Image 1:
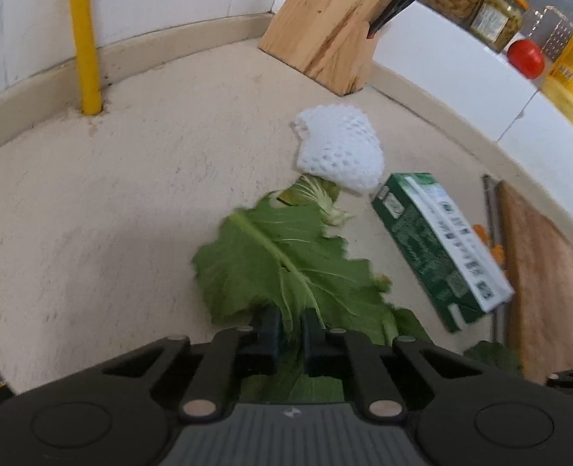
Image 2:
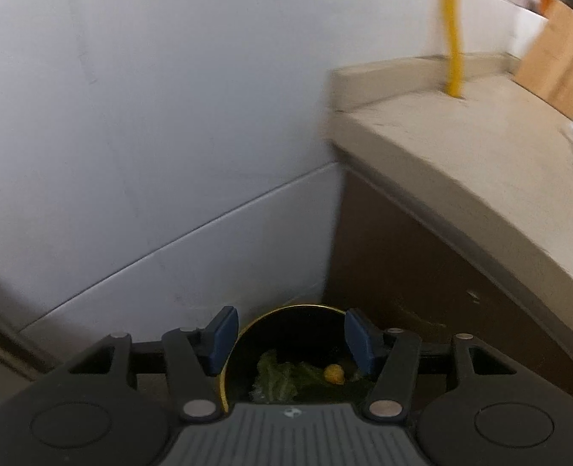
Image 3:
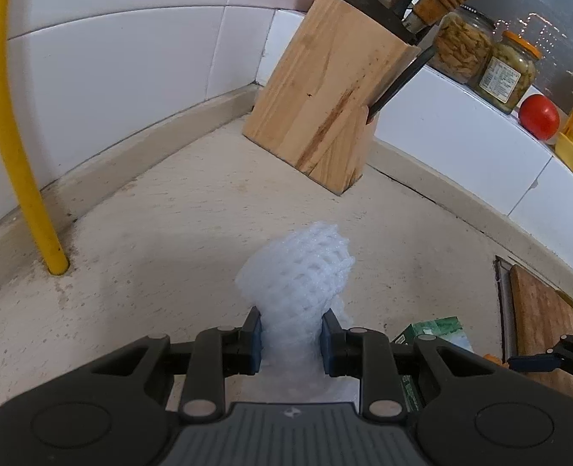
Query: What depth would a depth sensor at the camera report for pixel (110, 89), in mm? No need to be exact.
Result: approximately 224 millimeters
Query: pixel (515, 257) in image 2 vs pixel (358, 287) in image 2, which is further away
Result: pixel (358, 287) in image 2
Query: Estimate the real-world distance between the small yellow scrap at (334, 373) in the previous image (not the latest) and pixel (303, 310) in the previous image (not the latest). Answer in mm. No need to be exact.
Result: approximately 149 millimeters
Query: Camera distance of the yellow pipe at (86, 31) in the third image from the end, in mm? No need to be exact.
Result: approximately 179 millimeters
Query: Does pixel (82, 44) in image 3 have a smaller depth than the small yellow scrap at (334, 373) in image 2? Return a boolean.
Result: true
